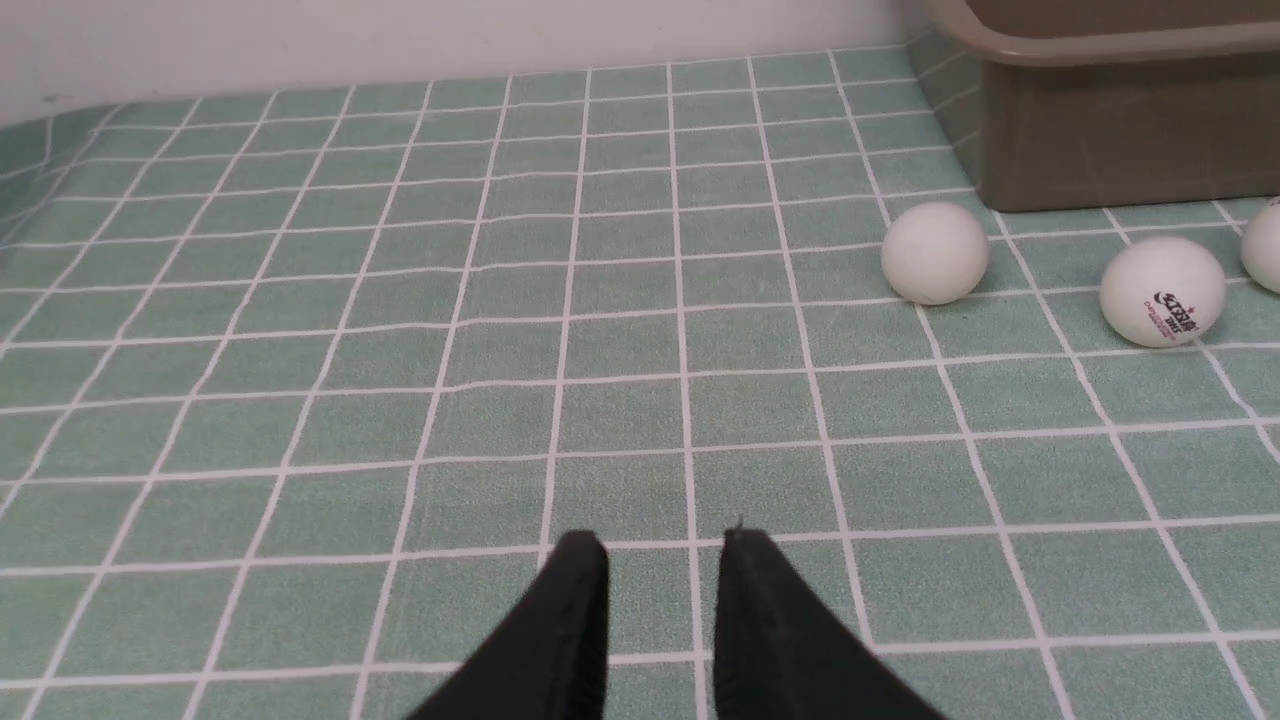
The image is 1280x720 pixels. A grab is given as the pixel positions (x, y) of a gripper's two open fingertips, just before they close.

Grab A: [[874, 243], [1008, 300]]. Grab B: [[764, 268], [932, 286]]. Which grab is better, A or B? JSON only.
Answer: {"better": "A", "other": "finger_hits_object"}

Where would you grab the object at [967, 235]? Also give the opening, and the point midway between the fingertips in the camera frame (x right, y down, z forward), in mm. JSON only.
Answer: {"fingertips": [[861, 273], [1002, 285]], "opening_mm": 55, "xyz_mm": [115, -37, 365]}

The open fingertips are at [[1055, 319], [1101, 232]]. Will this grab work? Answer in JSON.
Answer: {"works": false, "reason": "slips"}

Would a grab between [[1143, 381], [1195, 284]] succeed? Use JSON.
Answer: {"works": true}

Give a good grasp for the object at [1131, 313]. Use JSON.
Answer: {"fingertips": [[1063, 296], [1244, 347]]}

